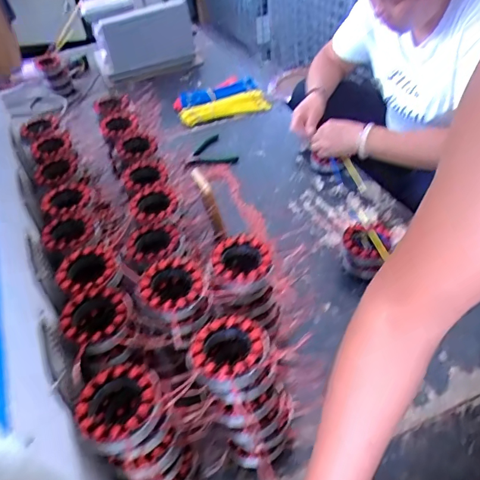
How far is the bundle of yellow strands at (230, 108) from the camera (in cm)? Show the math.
Opposite edges: (179, 118), (266, 99)
Real size ~ 25.4 cm
Apparent size = sqrt((266 - 179)**2 + (118 - 99)**2) = 89 px
Focal length ~ 420 px
Depth = focal length * real size / apparent size = 420 * 25.4 / 89 = 119.9 cm
